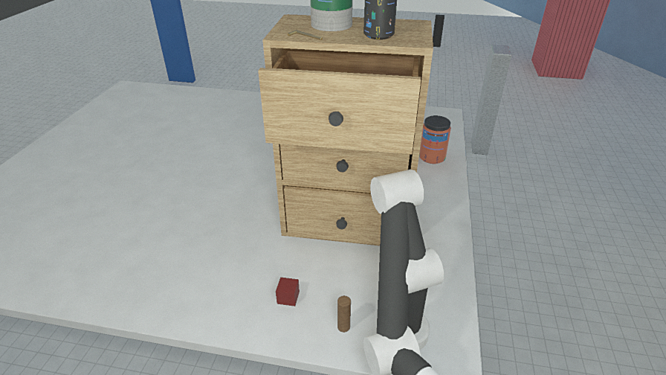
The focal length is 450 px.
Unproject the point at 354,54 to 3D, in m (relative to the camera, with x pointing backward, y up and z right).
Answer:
(-0.945, 0.279, 0.045)

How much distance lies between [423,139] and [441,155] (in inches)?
3.11

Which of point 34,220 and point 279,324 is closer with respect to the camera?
point 279,324

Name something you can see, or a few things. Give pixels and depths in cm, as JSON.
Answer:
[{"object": "cube", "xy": [287, 292], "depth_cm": 98.7}, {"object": "jar", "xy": [435, 139], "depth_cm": 140.9}, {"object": "cylinder", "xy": [343, 313], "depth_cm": 91.5}]

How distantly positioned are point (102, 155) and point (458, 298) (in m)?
1.23

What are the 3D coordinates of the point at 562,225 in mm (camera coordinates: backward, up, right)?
(-2151, -183, 1098)

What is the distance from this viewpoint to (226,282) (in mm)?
1065

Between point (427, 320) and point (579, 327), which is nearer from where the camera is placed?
point (427, 320)

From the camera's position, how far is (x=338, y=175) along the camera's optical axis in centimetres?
103.5

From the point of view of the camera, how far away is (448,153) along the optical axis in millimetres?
1520

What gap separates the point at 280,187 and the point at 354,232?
0.718 ft

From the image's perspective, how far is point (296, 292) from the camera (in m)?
1.01

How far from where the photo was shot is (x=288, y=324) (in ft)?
3.18

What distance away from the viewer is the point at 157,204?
1304 mm

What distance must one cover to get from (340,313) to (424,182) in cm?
60.3

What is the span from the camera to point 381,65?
949 millimetres

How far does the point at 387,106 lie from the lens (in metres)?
0.81

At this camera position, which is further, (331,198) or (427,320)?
(331,198)
